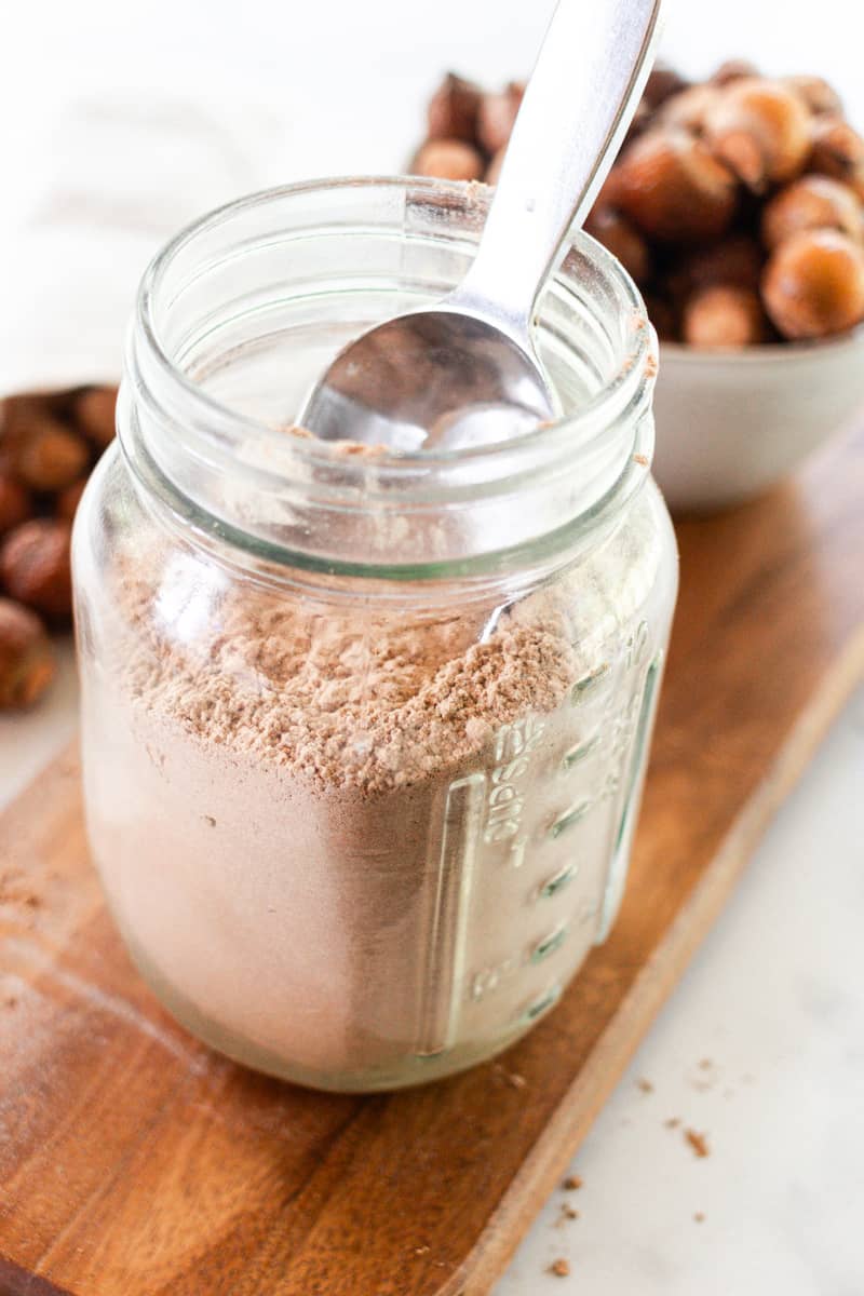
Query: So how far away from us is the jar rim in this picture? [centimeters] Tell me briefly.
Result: Seen from the camera, the jar rim lies at a depth of 28.3 cm.
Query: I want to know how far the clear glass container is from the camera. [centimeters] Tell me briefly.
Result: In camera coordinates, the clear glass container has a depth of 30.3 cm.
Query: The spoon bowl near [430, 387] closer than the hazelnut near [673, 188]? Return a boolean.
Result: true
